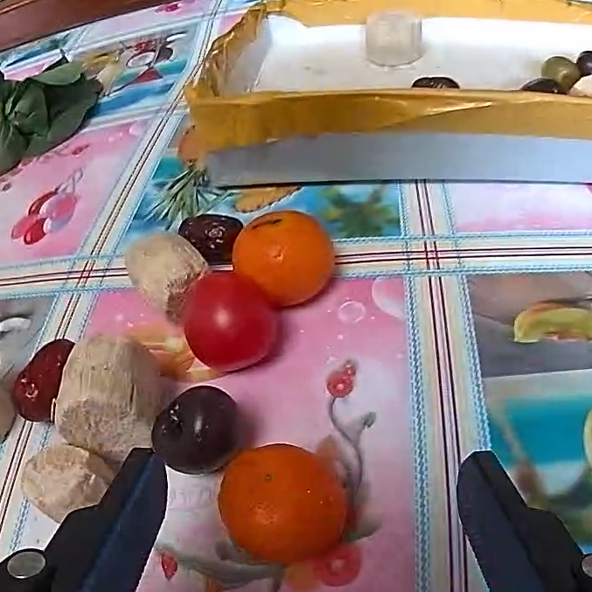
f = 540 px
Locate the gold-lined box and estimate the distance from the camera (millimeters). It may not be in the frame, in which case answer "NOT_FOUND".
Answer:
[492, 122], 193 mm
At which pixel can you see a tomato, and how far away, in millimeters? It may not be in the frame, in which case answer "NOT_FOUND".
Answer:
[229, 319], 161 mm
is the cream plate thinner than 20 mm across
(yes/no)
It may not be in the frame, in which case answer "NOT_FOUND".
Answer:
NOT_FOUND
What distance is the dark plum located at [196, 428] from the camera at in millimeters? Number only. It may not be in the frame, in which case answer "NOT_FOUND".
Answer:
139
